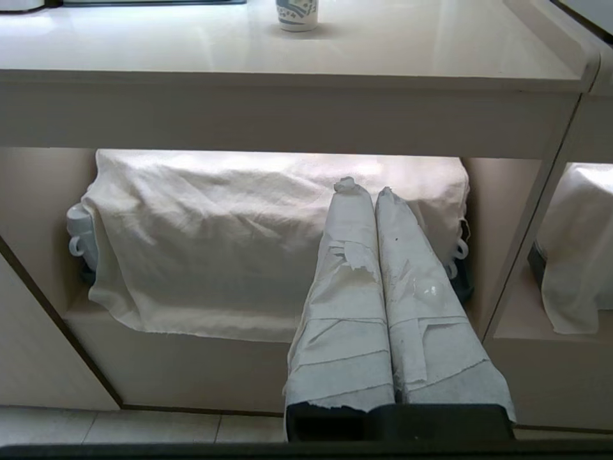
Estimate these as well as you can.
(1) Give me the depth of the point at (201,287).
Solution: 32.8 in
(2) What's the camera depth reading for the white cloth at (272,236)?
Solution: 30.5 in
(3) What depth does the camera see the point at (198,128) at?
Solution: 20.4 in
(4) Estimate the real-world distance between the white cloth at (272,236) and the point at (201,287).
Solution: 7.4 in
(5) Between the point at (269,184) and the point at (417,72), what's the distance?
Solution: 16.4 in
